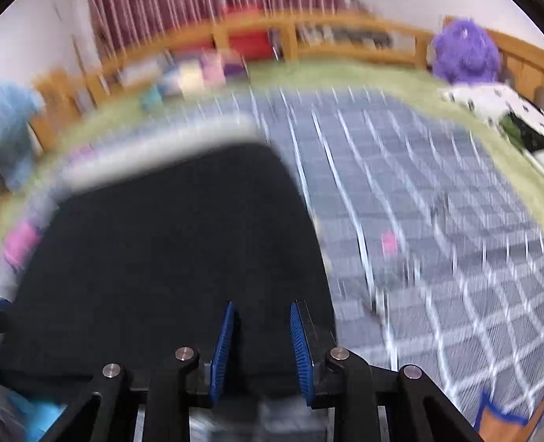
**Question:** From where this photo was taken, how far away is the spot at (437,263)? I need it in centimetres.
**Answer:** 17

**Question:** From where this photo was taken, how far away is the spot at (360,264)? I need it in centimetres.
**Answer:** 19

**Question:** From where this photo was taken, how far away is the spot at (418,290)? I need it in centimetres.
**Answer:** 16

**Question:** From where this photo was taken, how far away is the spot at (378,335)? I need it in centimetres.
**Answer:** 14

